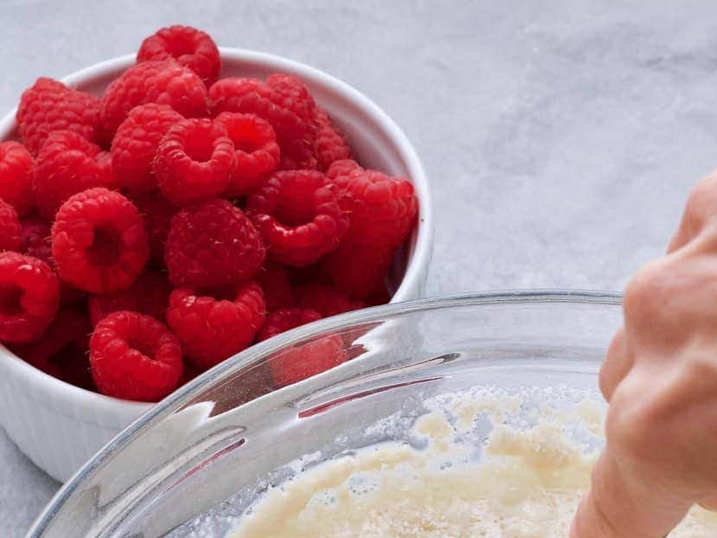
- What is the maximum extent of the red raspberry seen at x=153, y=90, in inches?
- Roughly 1.0 in
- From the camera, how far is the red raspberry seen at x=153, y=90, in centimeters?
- Roughly 54.2 cm
